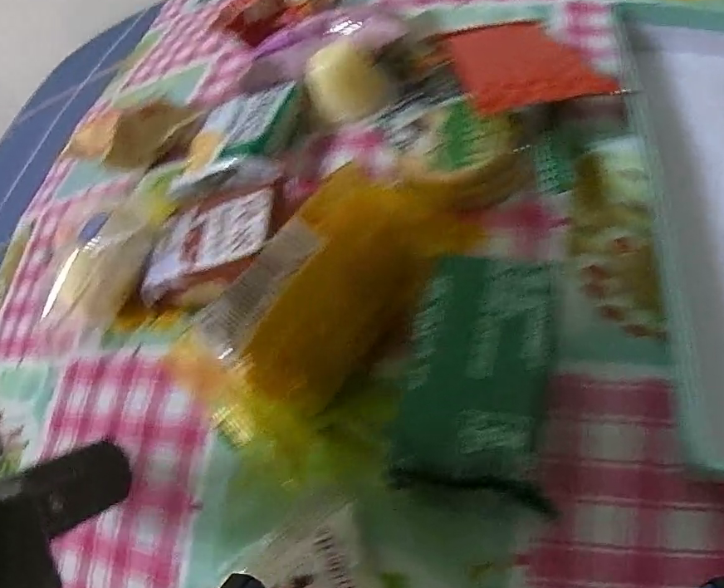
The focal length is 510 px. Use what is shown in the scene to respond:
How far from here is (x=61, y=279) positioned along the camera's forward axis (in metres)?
0.214

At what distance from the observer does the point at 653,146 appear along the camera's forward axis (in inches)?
7.43

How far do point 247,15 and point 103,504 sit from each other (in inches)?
11.45

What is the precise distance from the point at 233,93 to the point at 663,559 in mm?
345

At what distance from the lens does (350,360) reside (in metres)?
0.163

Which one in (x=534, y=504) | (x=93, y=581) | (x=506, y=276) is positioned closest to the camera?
(x=534, y=504)

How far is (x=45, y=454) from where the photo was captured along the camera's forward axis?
0.227m

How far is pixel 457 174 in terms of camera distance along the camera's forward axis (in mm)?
189

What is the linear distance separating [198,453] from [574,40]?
10.82 inches

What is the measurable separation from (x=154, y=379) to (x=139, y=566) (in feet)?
0.265

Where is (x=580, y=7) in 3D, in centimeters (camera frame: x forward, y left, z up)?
(26.0, -11.6, 18.5)

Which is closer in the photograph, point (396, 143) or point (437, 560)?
point (437, 560)

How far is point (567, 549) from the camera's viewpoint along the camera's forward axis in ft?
0.413

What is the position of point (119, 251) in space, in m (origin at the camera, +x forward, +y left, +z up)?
(0.216, 0.110, 0.025)

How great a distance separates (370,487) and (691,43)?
264 millimetres

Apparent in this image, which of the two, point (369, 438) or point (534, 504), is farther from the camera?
point (369, 438)

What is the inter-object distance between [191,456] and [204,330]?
5.9cm

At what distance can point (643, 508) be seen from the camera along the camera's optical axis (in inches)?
4.90

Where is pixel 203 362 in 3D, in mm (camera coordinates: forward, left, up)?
(162, 52, -20)

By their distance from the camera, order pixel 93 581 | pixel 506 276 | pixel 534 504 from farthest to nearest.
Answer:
pixel 93 581 → pixel 506 276 → pixel 534 504

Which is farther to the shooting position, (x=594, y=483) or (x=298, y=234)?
(x=298, y=234)

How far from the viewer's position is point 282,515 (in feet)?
0.529

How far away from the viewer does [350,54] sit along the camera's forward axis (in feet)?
0.771
